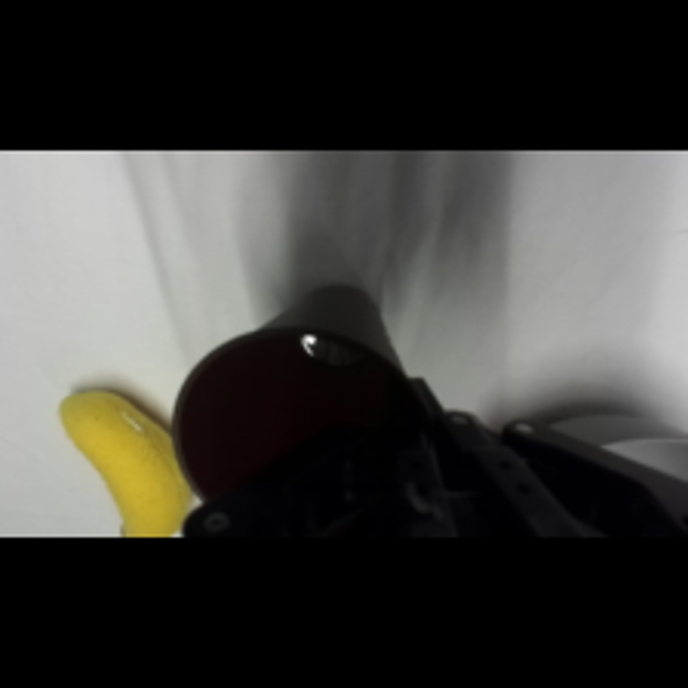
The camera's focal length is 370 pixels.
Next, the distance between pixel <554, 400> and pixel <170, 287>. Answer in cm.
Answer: A straight line from pixel <554, 400> to pixel <170, 287> would be 28.0 centimeters long.
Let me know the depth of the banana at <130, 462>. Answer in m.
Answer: From where the picture was taken, the banana at <130, 462> is about 0.252 meters away.
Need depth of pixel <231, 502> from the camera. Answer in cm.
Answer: Along the camera's viewing axis, pixel <231, 502> is 8.8 centimeters out.
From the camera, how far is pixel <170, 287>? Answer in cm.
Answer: The z-distance from the camera to pixel <170, 287> is 24.9 centimeters.
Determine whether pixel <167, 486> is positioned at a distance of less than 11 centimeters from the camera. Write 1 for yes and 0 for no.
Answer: 0
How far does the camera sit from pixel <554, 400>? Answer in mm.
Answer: The distance between the lens and pixel <554, 400> is 267 millimeters.
